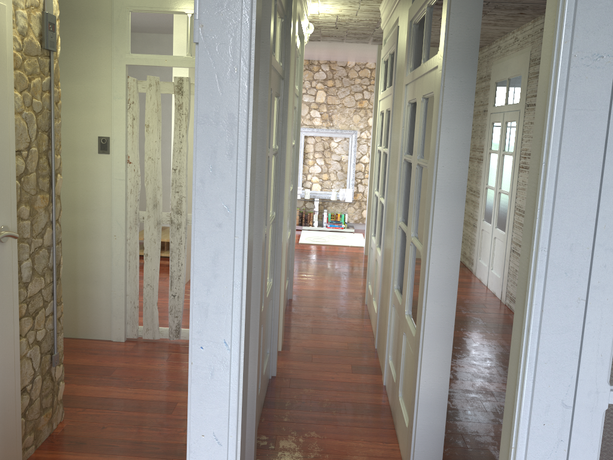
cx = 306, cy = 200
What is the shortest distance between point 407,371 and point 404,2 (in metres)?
2.52

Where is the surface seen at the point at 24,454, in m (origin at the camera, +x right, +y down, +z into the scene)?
(-1.44, 1.30, 2.71)

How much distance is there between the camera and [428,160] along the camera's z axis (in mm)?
2695

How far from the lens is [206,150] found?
3.96 feet

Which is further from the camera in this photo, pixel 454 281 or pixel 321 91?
pixel 321 91

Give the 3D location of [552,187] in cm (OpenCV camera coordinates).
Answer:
(56, -3, 120)

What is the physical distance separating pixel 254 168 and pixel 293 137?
3.95 meters

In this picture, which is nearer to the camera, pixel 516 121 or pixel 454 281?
pixel 454 281

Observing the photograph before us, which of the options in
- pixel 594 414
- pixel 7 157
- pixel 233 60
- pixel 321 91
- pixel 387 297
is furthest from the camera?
pixel 321 91

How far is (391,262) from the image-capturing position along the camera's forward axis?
3662mm

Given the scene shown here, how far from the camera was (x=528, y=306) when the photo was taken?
1.26m

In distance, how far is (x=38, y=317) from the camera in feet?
9.08

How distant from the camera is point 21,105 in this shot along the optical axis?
8.23ft

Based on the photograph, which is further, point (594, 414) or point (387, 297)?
point (387, 297)

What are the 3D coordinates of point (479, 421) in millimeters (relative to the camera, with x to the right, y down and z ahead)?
(1084, 1390, 3326)

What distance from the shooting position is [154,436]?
2996 mm

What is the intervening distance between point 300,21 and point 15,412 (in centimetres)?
346

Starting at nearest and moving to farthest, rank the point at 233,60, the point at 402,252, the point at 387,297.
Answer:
1. the point at 233,60
2. the point at 402,252
3. the point at 387,297

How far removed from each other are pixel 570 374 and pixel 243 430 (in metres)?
0.82

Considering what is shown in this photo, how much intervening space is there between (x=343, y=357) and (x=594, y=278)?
3.17m

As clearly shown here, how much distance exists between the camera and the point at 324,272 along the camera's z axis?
6.68m

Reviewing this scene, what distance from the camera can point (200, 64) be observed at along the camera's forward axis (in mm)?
1182

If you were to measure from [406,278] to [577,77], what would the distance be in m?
2.06
